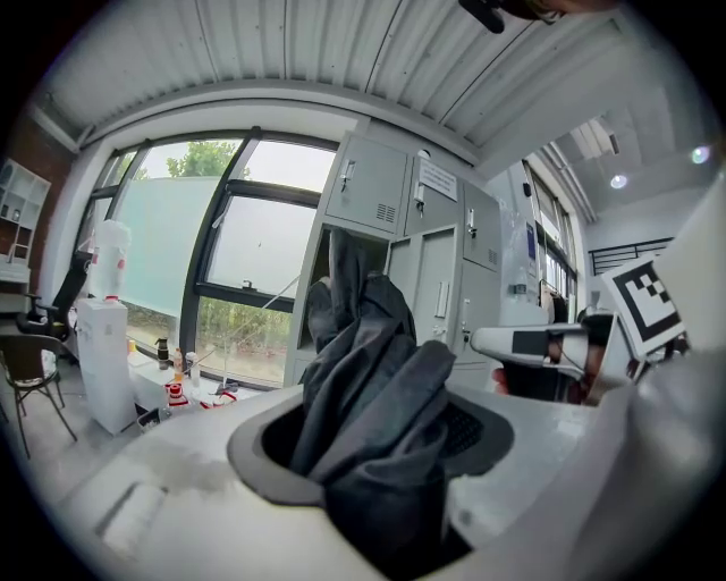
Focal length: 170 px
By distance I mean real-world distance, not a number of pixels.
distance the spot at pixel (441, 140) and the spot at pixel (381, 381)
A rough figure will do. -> 1855 millimeters
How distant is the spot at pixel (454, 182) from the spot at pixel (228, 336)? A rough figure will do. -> 1712 millimeters
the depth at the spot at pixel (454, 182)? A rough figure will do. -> 668 millimeters
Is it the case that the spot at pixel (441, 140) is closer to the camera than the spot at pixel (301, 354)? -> no
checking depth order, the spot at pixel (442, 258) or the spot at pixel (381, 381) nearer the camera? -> the spot at pixel (381, 381)
